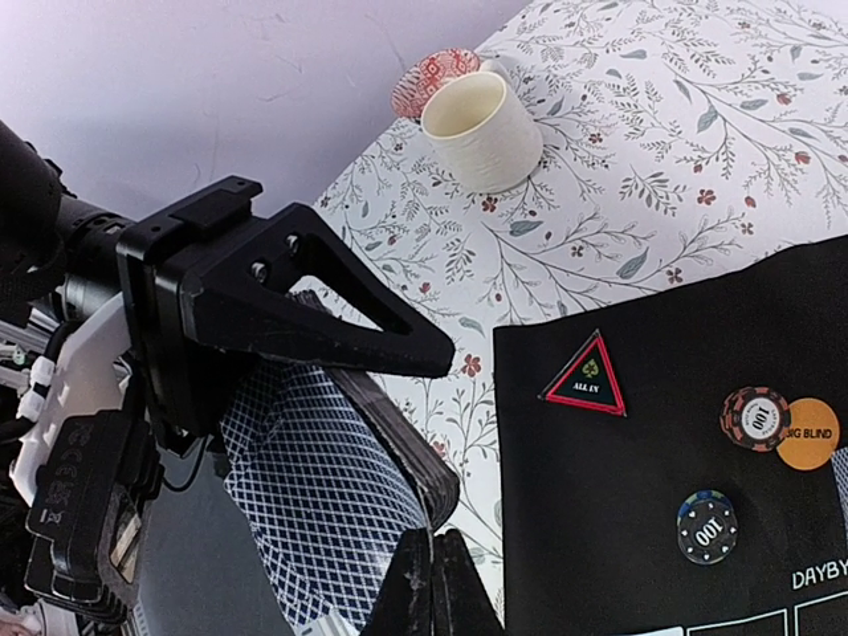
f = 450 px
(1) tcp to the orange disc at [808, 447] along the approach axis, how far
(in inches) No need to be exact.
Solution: Roughly 4 inches.
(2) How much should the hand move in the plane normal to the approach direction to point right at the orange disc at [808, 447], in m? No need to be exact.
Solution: Move 0.25 metres to the right and 0.08 metres down.
